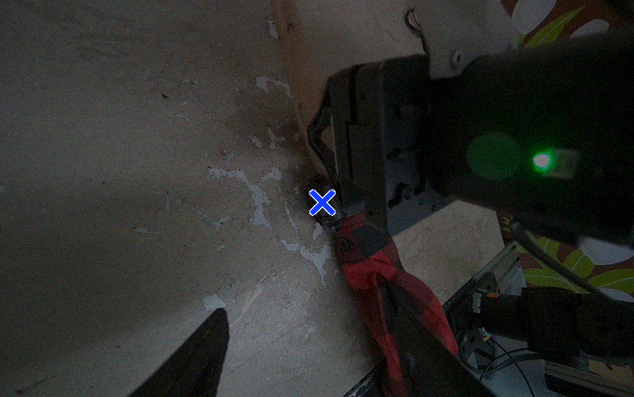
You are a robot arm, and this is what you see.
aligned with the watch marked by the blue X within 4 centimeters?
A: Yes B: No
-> A
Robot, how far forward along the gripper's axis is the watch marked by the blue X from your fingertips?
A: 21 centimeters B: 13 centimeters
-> B
